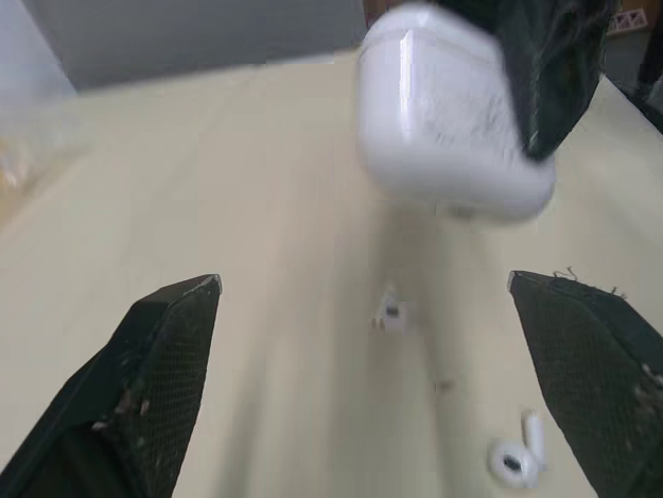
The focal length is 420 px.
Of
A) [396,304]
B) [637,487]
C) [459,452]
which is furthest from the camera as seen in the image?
[396,304]

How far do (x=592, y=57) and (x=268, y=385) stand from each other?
0.572 ft

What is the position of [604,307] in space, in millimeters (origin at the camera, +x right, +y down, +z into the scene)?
(48, 10, 72)

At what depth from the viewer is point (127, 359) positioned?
63mm

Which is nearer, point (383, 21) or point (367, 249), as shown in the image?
point (383, 21)

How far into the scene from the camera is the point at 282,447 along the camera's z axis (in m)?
0.173

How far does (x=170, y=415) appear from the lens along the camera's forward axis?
0.070 metres

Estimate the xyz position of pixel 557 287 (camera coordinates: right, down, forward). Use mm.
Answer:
(46, 8, 85)

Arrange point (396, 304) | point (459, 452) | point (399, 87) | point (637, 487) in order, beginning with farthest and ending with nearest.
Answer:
point (396, 304)
point (459, 452)
point (399, 87)
point (637, 487)

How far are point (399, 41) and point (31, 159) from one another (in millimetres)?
543

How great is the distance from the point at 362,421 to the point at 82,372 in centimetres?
13.6

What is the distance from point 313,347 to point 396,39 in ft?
0.499

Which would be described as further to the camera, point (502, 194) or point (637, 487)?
point (502, 194)

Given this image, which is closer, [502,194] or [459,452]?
[502,194]

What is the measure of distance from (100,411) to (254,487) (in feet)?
0.421

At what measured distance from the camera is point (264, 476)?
0.165 meters

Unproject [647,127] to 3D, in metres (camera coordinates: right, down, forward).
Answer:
(0.231, -0.088, 0.300)

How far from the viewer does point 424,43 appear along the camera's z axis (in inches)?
3.63

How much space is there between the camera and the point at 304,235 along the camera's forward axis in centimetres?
28.0

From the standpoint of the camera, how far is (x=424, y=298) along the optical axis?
0.217 meters

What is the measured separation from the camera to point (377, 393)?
0.184 m

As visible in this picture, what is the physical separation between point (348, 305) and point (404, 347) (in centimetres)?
4.0

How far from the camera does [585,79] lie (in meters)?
0.093
